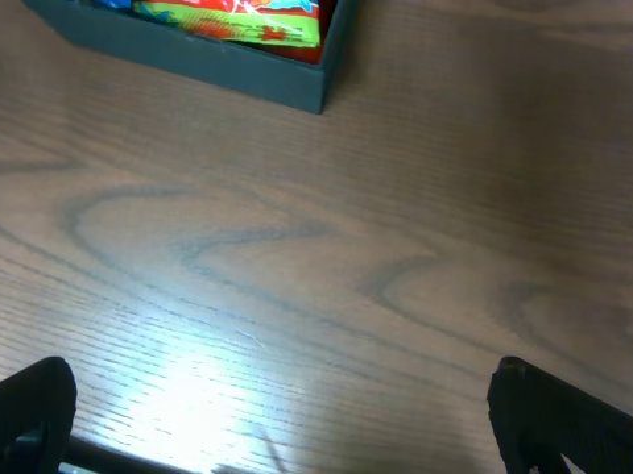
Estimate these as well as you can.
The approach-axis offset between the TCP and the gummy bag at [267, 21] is 18.7 centimetres.
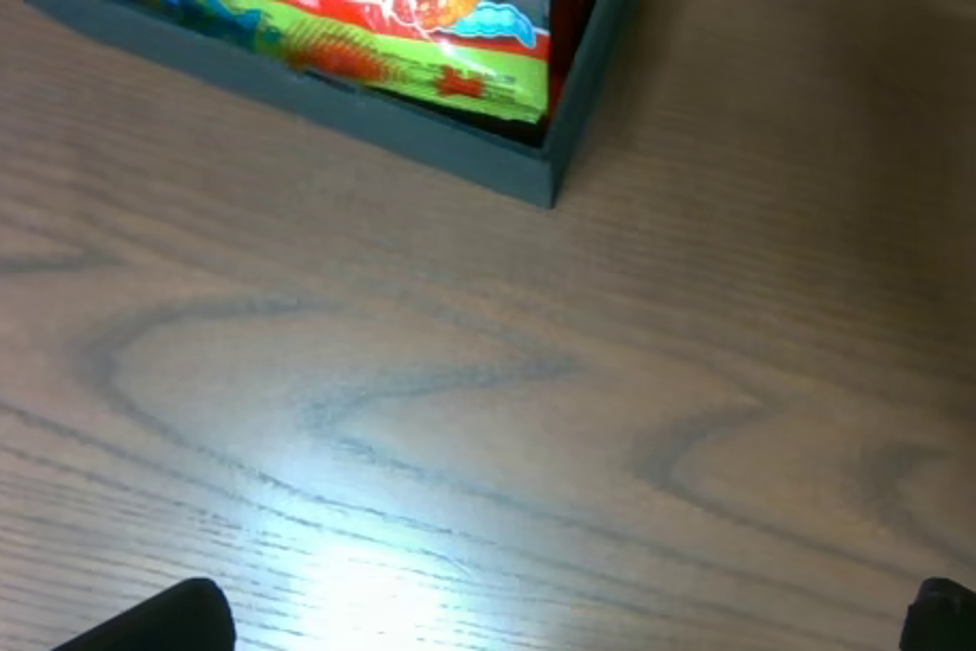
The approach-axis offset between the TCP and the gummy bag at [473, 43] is 15.5 centimetres.
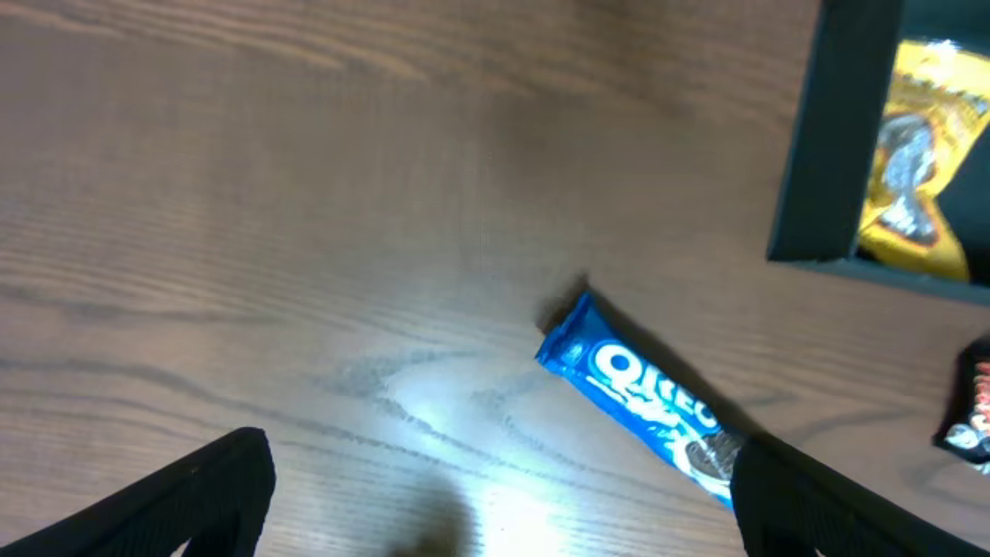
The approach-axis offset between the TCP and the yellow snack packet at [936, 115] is 24.1 centimetres.
